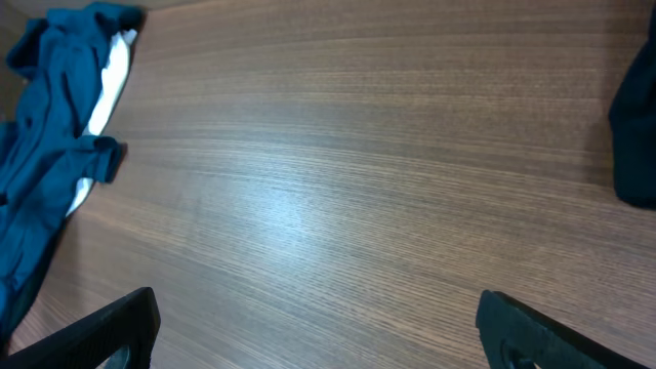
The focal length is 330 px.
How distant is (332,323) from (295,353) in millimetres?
45

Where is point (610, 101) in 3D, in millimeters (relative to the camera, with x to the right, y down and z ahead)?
(220, -63, 253)

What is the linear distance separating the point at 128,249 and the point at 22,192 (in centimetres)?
25.7

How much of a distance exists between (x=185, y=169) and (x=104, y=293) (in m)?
0.19

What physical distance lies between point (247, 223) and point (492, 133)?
25.8 cm

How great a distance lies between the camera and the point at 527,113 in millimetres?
276

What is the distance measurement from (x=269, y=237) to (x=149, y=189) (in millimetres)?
216

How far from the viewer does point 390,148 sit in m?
0.32

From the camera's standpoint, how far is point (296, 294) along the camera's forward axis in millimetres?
316

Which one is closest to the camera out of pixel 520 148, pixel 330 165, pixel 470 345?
pixel 470 345

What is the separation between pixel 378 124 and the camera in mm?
332

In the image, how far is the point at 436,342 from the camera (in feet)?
0.84

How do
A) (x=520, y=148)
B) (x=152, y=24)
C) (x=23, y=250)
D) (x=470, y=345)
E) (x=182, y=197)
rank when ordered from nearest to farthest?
(x=470, y=345), (x=520, y=148), (x=182, y=197), (x=23, y=250), (x=152, y=24)

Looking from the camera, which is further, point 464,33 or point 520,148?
point 464,33

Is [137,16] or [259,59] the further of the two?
[137,16]

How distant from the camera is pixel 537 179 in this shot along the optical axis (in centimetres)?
25.9

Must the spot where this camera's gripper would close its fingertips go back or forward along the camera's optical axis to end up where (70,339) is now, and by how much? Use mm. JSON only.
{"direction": "back", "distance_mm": 32}

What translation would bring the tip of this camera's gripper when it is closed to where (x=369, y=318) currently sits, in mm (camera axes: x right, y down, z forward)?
(38, 80, 187)

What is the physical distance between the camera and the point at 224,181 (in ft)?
1.30

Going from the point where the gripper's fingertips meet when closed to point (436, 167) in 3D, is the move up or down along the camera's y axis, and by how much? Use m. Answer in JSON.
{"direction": "up", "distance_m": 0.049}

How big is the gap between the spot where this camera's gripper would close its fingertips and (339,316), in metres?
0.21

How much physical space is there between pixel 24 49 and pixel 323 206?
0.74 m

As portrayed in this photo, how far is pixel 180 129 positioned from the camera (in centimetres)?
46.1

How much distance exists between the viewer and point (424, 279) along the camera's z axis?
273mm

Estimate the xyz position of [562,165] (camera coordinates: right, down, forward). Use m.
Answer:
(0.183, -0.014, 0.255)

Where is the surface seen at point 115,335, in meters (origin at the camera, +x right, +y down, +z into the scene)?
(-0.047, 0.034, 0.074)

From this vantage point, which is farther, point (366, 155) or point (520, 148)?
point (366, 155)
